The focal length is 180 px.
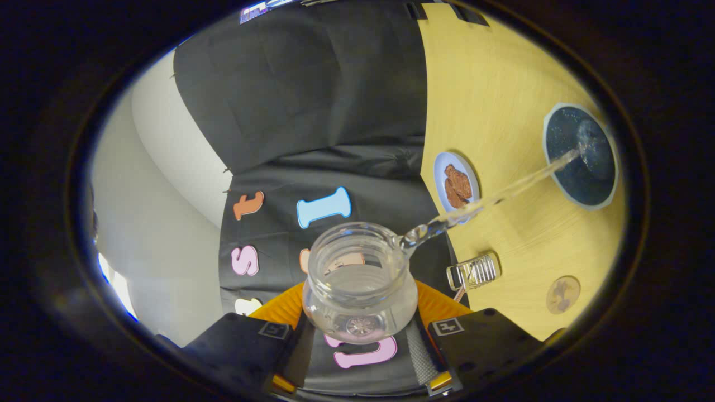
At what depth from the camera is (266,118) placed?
0.941 meters

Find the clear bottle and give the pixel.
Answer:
[360,279]

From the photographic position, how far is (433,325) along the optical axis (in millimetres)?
68

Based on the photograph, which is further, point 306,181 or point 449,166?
point 306,181

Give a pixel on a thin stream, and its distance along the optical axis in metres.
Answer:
(503, 192), 0.261 metres

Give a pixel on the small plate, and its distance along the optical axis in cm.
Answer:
(442, 168), 48.0 cm

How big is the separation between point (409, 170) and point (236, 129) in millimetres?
1277

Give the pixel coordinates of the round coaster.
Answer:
(563, 294)

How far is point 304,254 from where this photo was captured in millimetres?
797

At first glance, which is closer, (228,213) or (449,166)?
(449,166)

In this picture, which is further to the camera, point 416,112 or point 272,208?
point 272,208

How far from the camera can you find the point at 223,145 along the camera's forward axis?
3.688 feet

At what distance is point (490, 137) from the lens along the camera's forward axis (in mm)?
249

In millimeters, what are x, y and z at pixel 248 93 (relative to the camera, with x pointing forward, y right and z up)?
(764, -738, 847)

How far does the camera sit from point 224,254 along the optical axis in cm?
95.7

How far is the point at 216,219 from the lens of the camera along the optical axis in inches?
86.95

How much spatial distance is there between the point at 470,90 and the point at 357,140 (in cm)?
88.8

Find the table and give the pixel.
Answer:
(503, 84)

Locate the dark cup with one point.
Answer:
(585, 159)

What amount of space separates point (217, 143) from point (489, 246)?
1.879 metres

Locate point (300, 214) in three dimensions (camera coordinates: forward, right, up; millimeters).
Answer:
(918, -327, -36)

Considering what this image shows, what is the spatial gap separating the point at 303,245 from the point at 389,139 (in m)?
0.823

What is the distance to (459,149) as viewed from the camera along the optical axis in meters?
0.381
